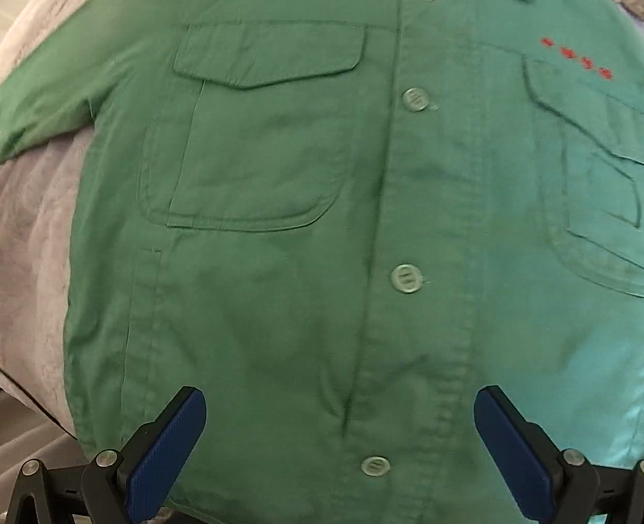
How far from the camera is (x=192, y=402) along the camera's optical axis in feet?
0.32

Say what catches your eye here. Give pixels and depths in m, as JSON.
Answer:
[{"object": "green jacket", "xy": [347, 257], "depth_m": 0.159}]

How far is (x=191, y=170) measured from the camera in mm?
180

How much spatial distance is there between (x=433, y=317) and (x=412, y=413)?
0.05 metres

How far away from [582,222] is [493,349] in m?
0.10

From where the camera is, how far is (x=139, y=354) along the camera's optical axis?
0.551 feet

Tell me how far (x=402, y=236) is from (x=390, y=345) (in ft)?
0.17

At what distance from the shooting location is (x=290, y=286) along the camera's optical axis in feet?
0.53

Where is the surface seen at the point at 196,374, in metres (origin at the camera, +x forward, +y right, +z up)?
(0.161, -0.071, -0.061)

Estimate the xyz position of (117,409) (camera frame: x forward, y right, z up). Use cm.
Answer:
(16.7, -14.1, -9.3)

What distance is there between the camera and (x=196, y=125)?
18.0 centimetres

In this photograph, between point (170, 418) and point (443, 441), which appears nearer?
point (170, 418)

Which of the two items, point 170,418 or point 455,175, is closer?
point 170,418

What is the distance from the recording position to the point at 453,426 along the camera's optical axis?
140mm

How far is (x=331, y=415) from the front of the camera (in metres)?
0.15

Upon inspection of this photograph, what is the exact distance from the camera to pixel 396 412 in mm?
143

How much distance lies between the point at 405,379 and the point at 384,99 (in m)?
0.15
